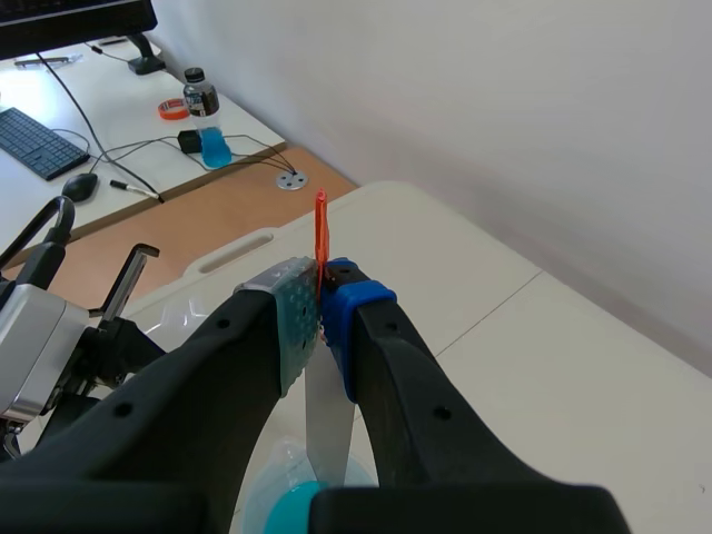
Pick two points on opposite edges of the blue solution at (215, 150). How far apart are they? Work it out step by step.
Real span ≈ 9.1 cm
Opposite edges: (210, 128), (219, 167)
Apparent span = √((219 - 210)² + (167 - 128)²) = 40 px
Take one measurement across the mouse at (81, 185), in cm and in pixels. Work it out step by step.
Real span ≈ 6.1 cm
Opposite edges: (70, 178), (92, 193)
Apparent span = √((92 - 70)² + (193 - 178)²) = 27 px
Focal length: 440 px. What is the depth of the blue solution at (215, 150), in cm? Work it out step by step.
Depth = focal length · real span / apparent span = 440 · 9.1 / 40 = 100.1 cm
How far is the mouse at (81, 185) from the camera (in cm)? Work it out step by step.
Depth = focal length · real span / apparent span = 440 · 6.1 / 27 = 99.4 cm
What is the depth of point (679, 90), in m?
0.448
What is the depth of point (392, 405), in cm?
7.3
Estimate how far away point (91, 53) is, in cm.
152.0
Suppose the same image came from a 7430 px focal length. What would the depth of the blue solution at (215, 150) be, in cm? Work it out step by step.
Depth = focal length · real span / apparent span = 7430 · 9.1 / 40 = 1690.3 cm
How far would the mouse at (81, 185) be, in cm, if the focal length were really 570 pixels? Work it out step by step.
Depth = focal length · real span / apparent span = 570 · 6.1 / 27 = 128.8 cm
